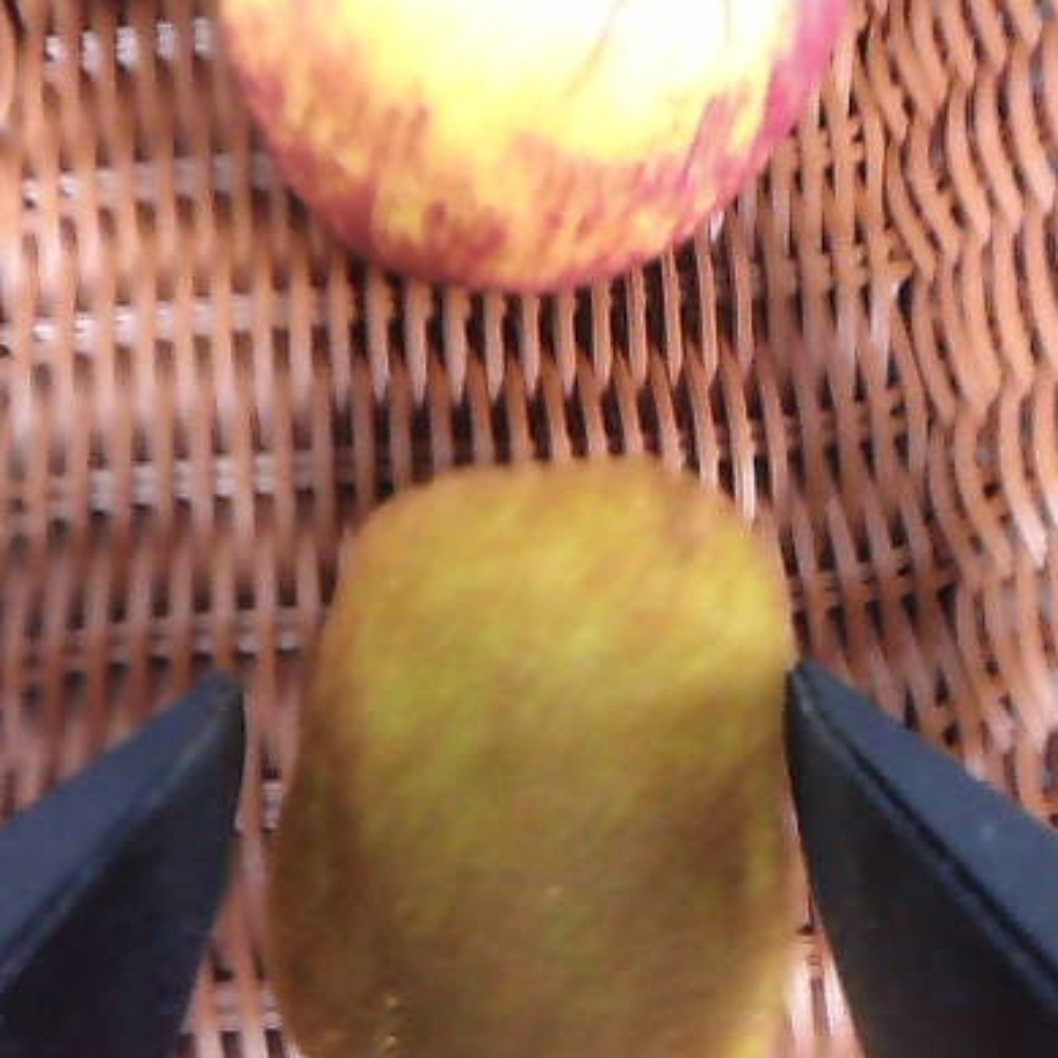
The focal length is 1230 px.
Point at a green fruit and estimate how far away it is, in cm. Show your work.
Pixel: (533, 853)
Endpoints: (299, 758), (782, 758)
Apparent size = 782 - 299 = 483 px
Real size ≈ 4.7 cm
Distance = focal length * real size / apparent size = 1230 * 4.7 / 483 = 12.0 cm
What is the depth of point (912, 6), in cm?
18.8
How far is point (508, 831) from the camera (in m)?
0.111
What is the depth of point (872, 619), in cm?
17.5
